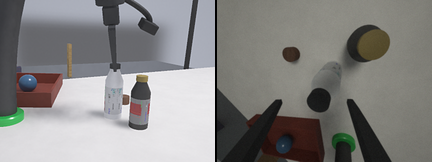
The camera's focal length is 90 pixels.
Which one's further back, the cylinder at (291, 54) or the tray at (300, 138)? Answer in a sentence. In this photo, of the cylinder at (291, 54) and the tray at (300, 138), the more distant one is the tray.
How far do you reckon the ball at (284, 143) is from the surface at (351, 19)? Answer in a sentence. The ball at (284, 143) and the surface at (351, 19) are 47.1 centimeters apart.
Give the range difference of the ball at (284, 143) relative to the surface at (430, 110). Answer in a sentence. The depth of the ball at (284, 143) minus the depth of the surface at (430, 110) comes out to 11.5 centimeters.
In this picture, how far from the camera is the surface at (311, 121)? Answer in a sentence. The surface at (311, 121) has a depth from the camera of 33.1 centimeters.
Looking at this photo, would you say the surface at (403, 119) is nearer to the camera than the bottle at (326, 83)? No
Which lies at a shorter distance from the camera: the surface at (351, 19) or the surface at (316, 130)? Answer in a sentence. Weighing the surface at (351, 19) against the surface at (316, 130) for camera distance, the nearer is the surface at (351, 19).
